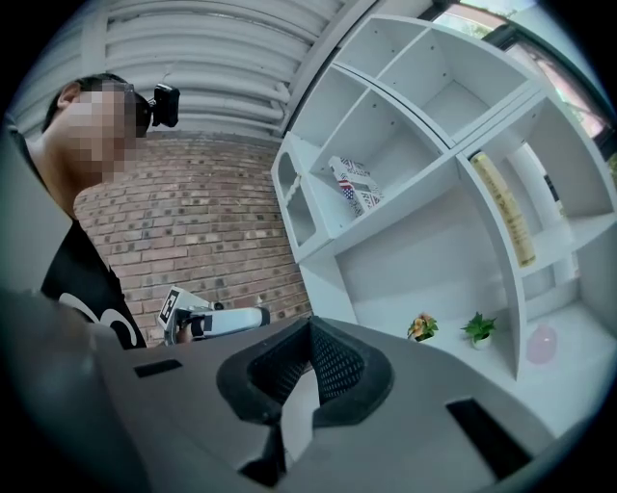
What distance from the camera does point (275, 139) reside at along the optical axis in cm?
128.9

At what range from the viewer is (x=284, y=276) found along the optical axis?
78.6 centimetres

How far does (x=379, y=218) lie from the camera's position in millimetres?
428

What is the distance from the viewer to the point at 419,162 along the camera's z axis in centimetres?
41.7

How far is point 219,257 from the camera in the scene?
2.143 ft

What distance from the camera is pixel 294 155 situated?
0.629 meters

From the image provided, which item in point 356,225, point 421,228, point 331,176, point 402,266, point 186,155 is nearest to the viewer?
point 356,225

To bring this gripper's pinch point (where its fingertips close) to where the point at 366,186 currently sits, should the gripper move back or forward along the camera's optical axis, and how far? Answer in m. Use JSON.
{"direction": "forward", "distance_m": 0.360}

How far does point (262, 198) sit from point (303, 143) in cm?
43.0

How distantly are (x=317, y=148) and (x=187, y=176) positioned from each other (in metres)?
0.812

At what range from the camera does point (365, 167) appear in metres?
0.602

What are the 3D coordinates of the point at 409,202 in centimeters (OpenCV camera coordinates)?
(29.3, -12.4, 37.5)

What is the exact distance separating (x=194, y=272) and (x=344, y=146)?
2.774 ft

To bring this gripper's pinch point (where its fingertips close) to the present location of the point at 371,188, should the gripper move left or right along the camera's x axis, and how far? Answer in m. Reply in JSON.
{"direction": "right", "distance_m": 0.225}

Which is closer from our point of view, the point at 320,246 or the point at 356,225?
the point at 356,225

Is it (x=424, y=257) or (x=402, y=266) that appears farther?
(x=402, y=266)

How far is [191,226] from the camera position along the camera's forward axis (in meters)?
0.630

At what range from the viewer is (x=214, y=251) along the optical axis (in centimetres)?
65.2

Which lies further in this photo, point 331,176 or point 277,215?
point 277,215

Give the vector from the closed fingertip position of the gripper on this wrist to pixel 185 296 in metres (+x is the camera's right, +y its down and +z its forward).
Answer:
(-0.169, 0.020, 0.057)

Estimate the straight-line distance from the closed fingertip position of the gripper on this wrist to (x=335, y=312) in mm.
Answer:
674

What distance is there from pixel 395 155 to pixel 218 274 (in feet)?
3.087

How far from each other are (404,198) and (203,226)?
87.0 cm

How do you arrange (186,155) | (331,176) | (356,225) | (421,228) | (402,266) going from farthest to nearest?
(186,155), (331,176), (402,266), (421,228), (356,225)

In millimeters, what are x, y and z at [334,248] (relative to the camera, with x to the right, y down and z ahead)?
(109, 20, 658)

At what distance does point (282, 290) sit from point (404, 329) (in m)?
0.630

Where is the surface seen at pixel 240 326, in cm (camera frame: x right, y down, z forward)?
(-6.9, 8.2, 12.6)
